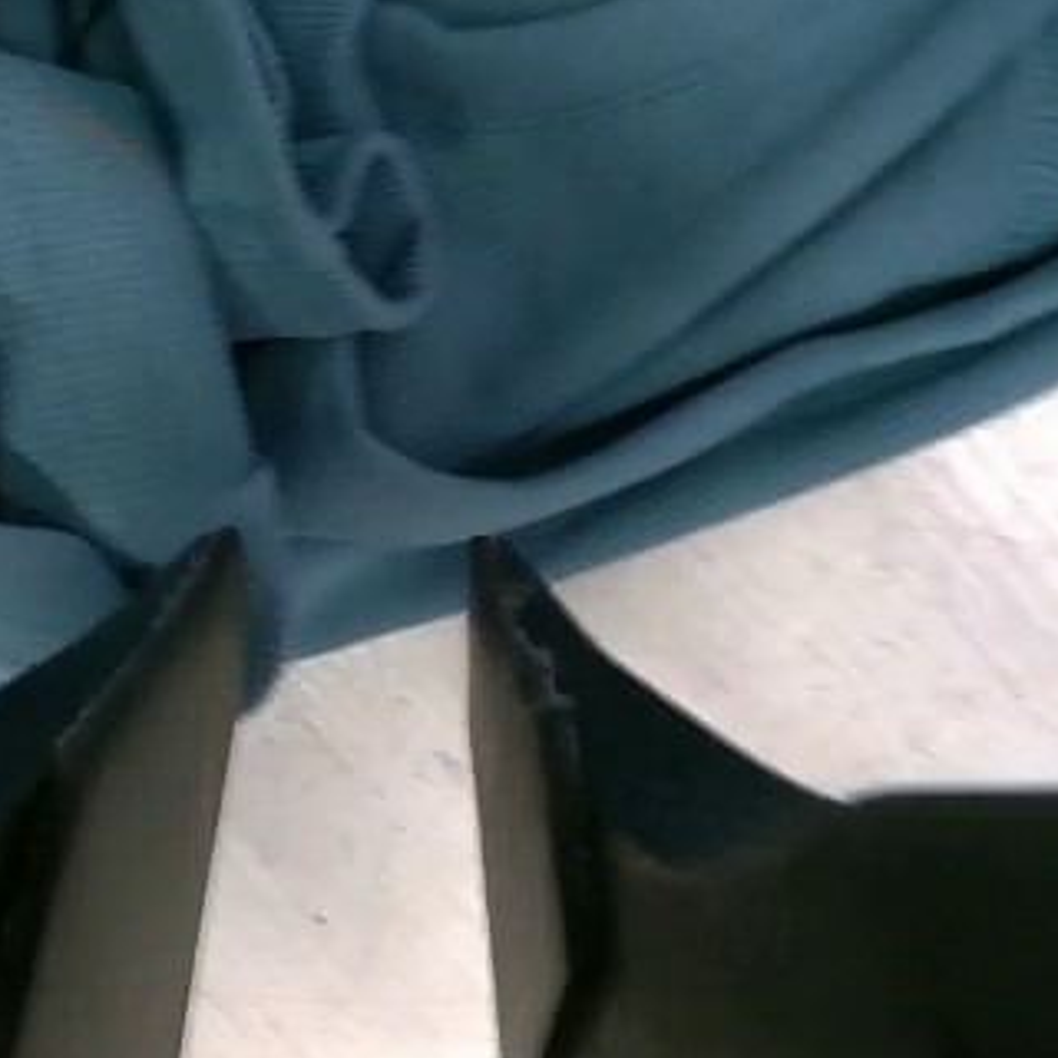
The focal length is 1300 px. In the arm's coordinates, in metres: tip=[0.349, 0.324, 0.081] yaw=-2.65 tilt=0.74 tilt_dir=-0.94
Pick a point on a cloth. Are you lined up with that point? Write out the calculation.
Cloth: at (732, 41)
Where the gripper would land if lowered vertically: (391, 507)
Offset right in the image ≈ 0.046 m
Offset up in the image ≈ 0.065 m
Image right, in the arm's axes = (cos(yaw), sin(yaw)) = (cos(-2.65), sin(-2.65)) = (-0.882, -0.472)
Image up, in the arm's axes = (-sin(yaw), cos(yaw)) = (0.472, -0.882)
Move = offset right · image right + offset up · image up = 0.046 · (-0.882, -0.472) + 0.065 · (0.472, -0.882) = (-0.010, -0.079) m
New position = tip + move = (0.349, 0.324) + (-0.010, -0.079) = (0.339, 0.245) m
Distance to move = √((-0.010)² + (-0.079)²) = 0.080 m
Lined up (within 0.02 m)? 0.080 ≥ 0.02, so no
